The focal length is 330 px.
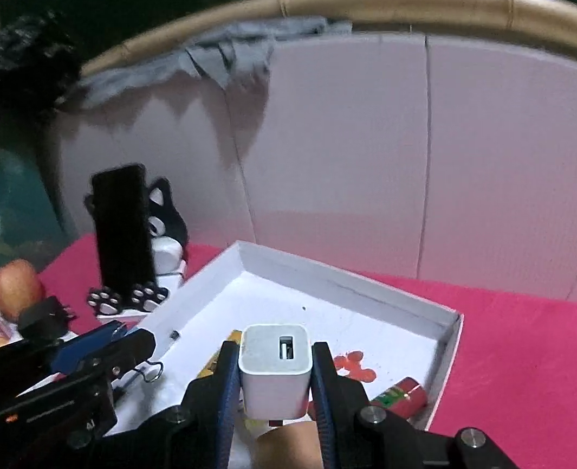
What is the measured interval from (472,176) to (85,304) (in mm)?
468

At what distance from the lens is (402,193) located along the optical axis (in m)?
0.308

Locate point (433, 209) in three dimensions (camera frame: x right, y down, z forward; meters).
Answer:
(0.141, -0.026, 0.304)

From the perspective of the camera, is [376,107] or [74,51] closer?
[376,107]

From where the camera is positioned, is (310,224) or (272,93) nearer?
(272,93)

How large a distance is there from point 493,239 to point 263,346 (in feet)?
0.924

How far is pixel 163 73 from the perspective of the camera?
318 millimetres

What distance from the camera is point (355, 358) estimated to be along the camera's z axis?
273 mm

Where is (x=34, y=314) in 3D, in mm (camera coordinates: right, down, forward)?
(-307, 90, 308)

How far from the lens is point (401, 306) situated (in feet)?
0.937

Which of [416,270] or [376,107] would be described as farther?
[416,270]

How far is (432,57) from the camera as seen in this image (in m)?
0.231

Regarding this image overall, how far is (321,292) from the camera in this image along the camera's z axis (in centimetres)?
33.5

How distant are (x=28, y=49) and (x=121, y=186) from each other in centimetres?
25.5

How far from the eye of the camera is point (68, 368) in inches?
5.78

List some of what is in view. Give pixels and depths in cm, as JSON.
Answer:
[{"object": "tape roll", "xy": [293, 454], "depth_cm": 16.6}, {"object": "white USB charger", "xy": [275, 370], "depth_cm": 10.2}]

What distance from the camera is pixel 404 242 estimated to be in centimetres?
33.4

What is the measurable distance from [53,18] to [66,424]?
20.23 inches
